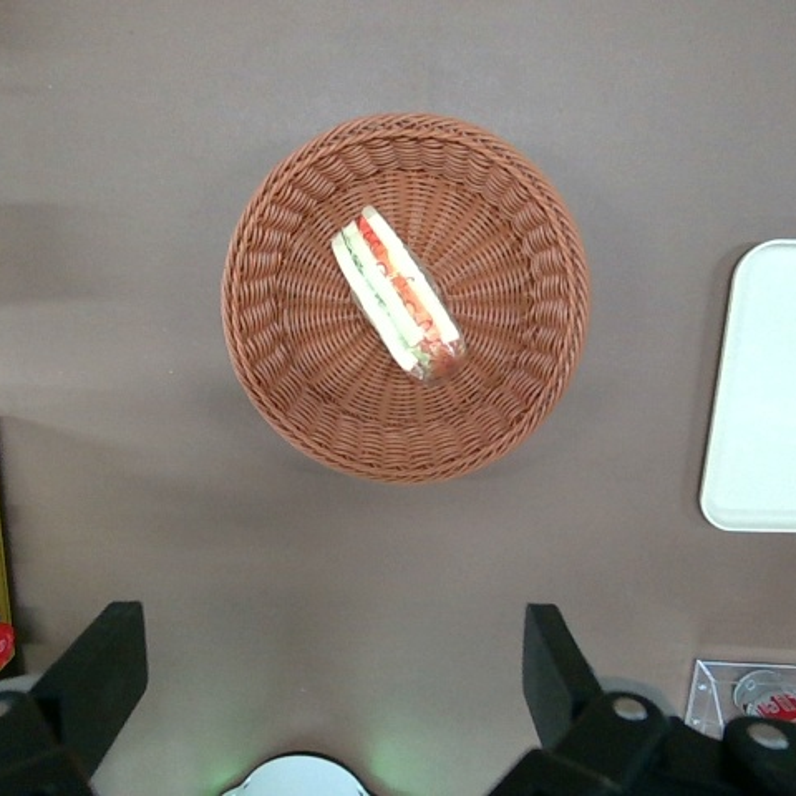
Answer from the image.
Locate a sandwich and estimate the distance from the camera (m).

(397, 296), 0.468 m

